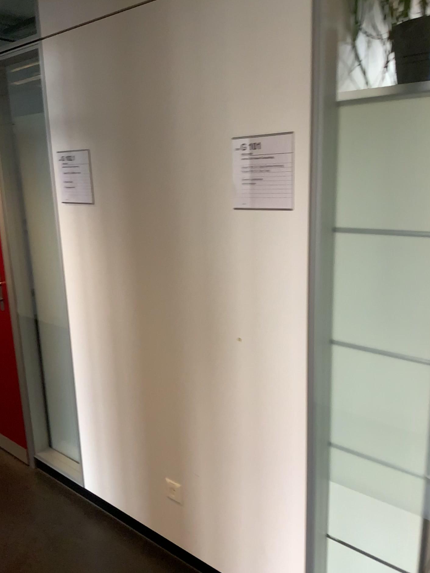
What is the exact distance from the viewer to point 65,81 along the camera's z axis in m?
1.96

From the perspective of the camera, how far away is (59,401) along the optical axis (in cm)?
270

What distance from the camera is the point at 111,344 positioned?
6.88 feet

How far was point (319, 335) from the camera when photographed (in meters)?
1.44

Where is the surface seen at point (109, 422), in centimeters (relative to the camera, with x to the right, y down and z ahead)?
(-48, 62, 223)

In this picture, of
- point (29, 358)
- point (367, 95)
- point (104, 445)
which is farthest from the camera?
point (29, 358)

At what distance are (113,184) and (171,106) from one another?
410mm

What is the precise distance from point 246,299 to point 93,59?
3.57ft

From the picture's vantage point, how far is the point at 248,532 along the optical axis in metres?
1.76

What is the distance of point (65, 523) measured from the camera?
233 centimetres

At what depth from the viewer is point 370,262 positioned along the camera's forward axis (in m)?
1.39

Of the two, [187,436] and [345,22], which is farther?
[187,436]

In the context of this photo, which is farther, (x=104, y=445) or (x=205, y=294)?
(x=104, y=445)

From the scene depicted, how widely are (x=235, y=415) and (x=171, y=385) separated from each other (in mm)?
318

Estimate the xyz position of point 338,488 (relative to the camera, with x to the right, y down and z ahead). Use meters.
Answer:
(0.40, 0.66, 1.61)

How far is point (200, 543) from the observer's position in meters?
1.96

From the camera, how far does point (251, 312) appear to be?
156 cm

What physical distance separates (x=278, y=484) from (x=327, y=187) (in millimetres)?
975

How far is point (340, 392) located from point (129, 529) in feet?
4.32

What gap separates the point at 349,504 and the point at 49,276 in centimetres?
174

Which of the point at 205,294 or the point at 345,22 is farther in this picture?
the point at 205,294

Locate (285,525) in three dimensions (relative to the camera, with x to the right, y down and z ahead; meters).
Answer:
(0.23, 0.80, 1.64)

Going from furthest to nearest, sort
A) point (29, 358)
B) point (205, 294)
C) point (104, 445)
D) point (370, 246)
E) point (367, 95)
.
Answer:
point (29, 358), point (104, 445), point (205, 294), point (370, 246), point (367, 95)
